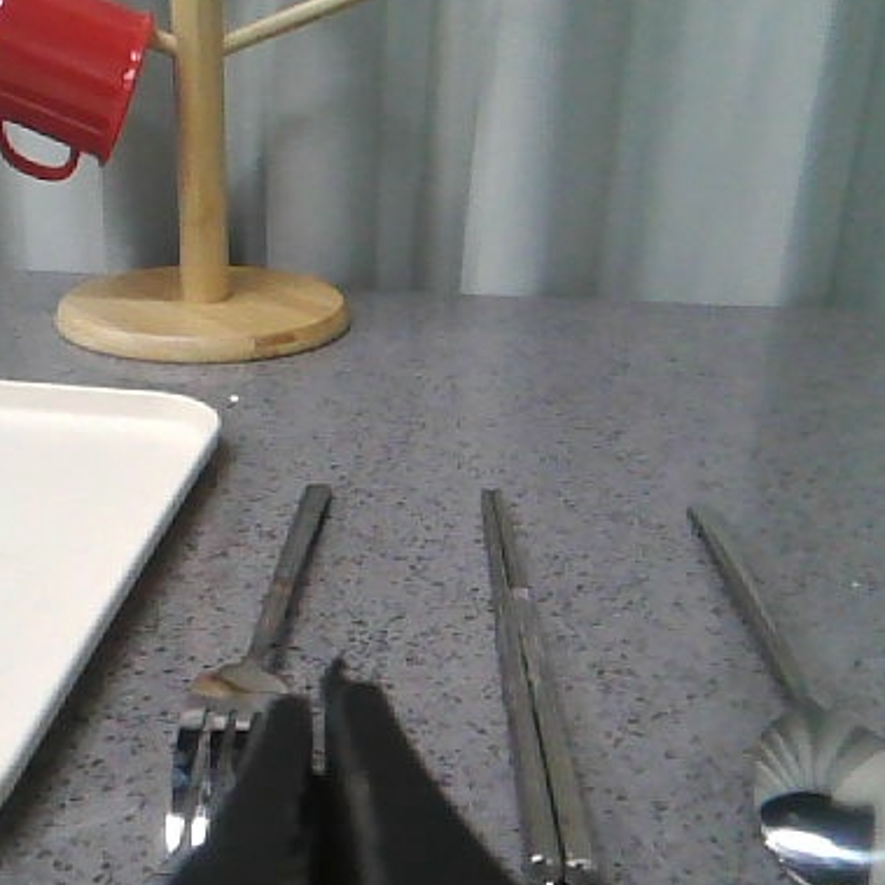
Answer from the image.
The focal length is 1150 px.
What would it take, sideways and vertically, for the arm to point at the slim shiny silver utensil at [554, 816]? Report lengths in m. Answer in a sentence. Move the gripper 0.05 m to the right and 0.09 m down.
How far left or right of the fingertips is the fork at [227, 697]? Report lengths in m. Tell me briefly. Probably 0.02 m to the left.
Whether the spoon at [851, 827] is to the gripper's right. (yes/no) yes
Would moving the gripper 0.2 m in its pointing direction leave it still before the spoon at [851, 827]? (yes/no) no
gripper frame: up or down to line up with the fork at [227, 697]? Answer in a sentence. In the tool frame, the vertical direction toward the fork at [227, 697] is down.
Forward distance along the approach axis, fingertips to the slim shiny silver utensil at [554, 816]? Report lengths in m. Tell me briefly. 0.11 m along the approach axis.
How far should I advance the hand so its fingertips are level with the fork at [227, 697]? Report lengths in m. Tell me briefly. Estimated 0.13 m.
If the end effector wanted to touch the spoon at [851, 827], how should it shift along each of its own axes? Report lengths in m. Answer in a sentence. Measured from the fingertips in the gripper's frame, the spoon at [851, 827] lies 0.11 m to the right, 0.08 m down and 0.10 m forward.
